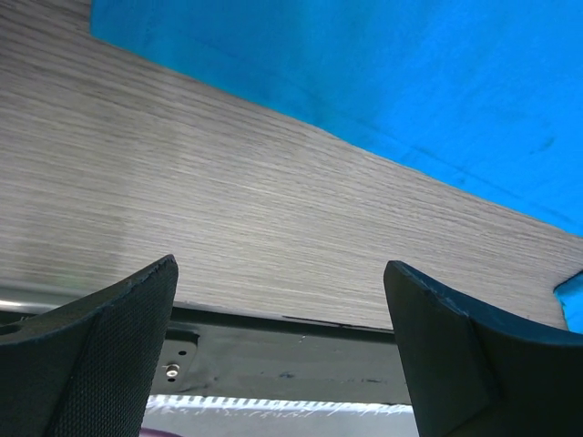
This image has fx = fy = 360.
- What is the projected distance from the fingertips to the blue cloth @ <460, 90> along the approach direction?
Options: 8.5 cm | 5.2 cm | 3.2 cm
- 8.5 cm
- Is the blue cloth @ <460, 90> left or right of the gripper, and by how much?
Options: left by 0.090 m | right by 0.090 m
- right by 0.090 m
